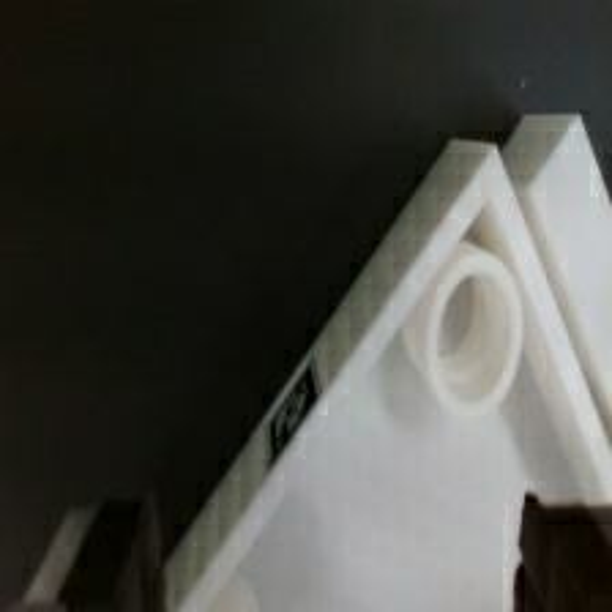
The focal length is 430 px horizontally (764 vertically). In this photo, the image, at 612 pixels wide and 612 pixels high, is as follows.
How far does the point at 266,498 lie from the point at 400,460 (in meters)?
0.062

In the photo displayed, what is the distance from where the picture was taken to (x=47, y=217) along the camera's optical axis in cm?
15.3

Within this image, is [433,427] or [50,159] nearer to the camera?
[50,159]

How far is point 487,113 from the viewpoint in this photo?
16.6 cm

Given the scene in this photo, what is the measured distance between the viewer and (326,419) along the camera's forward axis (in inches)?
5.69

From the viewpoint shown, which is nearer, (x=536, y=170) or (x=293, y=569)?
(x=536, y=170)

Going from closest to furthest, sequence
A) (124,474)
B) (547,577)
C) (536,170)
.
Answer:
(547,577) < (536,170) < (124,474)

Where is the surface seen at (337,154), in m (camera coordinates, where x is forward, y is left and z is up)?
(0.162, -0.010, 0.031)

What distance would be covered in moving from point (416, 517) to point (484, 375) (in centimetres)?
4.9

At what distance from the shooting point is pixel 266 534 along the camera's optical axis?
0.176 m

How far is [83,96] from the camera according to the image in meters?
0.149

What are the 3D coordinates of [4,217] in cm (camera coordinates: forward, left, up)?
(15.1, 10.7, 1.7)

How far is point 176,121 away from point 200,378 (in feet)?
0.178

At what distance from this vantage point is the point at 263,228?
162 mm

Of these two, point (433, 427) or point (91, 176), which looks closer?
point (91, 176)

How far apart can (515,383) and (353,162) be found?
8.7 cm

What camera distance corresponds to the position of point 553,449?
18.7cm

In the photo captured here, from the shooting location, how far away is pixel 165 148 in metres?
0.154

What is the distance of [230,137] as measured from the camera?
157mm

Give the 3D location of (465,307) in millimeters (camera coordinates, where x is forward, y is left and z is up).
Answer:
(168, -60, -1)

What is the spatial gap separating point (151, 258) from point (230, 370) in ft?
0.122

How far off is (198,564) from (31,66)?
0.112 m

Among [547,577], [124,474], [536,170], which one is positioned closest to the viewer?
[547,577]
